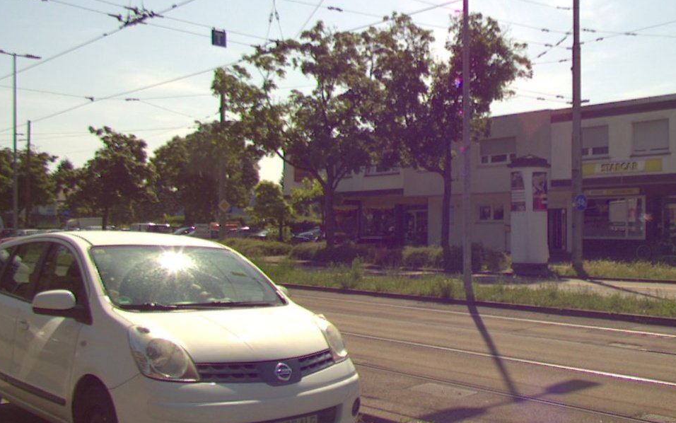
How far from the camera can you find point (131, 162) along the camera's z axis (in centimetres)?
5662

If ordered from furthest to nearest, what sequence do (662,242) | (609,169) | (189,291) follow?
(609,169), (662,242), (189,291)

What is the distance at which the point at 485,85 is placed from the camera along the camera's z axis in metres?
28.9

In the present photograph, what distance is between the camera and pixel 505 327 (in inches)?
425

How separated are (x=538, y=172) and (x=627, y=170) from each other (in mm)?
6587

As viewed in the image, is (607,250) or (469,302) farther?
(607,250)

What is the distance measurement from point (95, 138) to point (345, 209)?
22.4 meters

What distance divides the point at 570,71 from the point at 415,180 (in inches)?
642

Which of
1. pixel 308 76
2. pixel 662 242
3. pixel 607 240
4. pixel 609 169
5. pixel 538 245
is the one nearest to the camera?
pixel 538 245

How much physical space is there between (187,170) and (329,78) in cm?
2588

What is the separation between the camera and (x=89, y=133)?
5806cm

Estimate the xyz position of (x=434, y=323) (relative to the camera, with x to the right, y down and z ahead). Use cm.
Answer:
(160, 180, 1154)

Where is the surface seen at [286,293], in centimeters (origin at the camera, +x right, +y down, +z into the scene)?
(-37, 61, 558)

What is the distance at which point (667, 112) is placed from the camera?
27.8m

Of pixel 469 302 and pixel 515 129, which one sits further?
pixel 515 129

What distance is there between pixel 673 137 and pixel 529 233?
27.0ft

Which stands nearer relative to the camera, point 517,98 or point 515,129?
point 517,98

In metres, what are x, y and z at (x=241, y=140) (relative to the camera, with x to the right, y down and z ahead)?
(-4.22, -3.14, 33.28)

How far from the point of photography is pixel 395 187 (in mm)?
40970

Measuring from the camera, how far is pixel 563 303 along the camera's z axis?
490 inches

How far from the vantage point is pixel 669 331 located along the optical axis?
1001cm

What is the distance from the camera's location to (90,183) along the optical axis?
58.9m

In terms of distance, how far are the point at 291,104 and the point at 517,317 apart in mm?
24349
